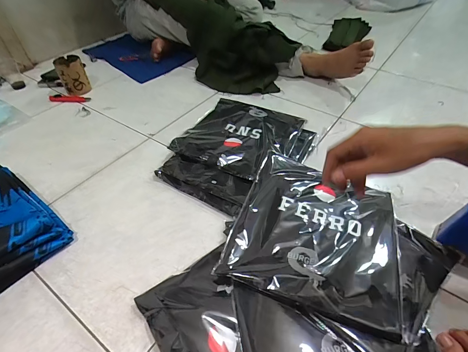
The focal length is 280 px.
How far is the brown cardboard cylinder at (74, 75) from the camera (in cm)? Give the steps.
Edge pixels: (63, 56), (79, 95)
Real size ≈ 14.7 cm
Size in pixels = √((79 − 63)² + (95 − 56)²) = 42 px
Distance = focal length × real size ÷ size in pixels = 280 × 14.7 ÷ 42 = 98.0 cm
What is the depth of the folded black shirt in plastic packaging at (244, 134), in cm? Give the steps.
Edge pixels: (168, 147), (304, 120)
Real size ≈ 37.6 cm
Size in pixels = √((304 − 168)² + (147 − 120)²) = 139 px
Distance = focal length × real size ÷ size in pixels = 280 × 37.6 ÷ 139 = 75.7 cm
